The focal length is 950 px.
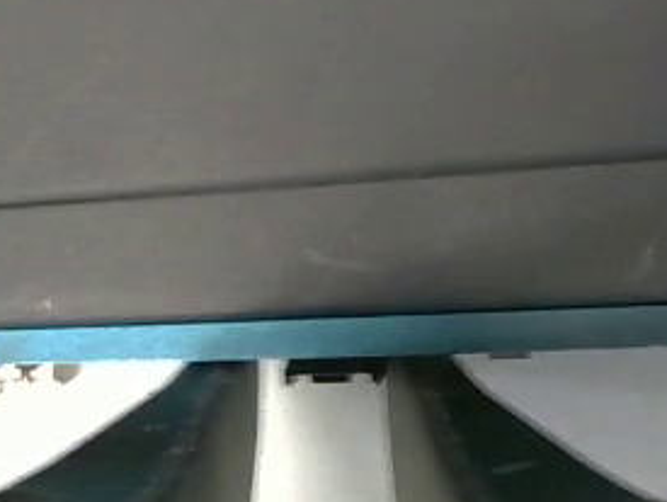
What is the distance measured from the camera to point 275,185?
10.8 cm

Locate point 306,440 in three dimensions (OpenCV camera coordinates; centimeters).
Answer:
(-0.5, 3.2, 16.1)

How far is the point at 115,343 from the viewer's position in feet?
0.376

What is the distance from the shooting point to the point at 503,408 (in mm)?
103

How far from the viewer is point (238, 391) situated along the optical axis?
0.380 ft

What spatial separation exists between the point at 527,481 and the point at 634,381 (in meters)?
0.071

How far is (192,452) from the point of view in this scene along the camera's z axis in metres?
0.090

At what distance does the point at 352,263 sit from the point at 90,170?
1.34 inches

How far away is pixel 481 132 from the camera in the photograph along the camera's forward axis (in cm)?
10.2

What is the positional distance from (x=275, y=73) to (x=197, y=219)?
0.75 inches

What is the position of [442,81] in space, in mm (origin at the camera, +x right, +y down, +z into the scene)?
(12, -19, 103)

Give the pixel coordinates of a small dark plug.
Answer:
[340,372]

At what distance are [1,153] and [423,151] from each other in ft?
0.173

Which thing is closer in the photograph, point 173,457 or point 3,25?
point 173,457

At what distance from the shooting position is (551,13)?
3.94 inches

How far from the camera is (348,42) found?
0.105m

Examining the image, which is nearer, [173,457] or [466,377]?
[173,457]
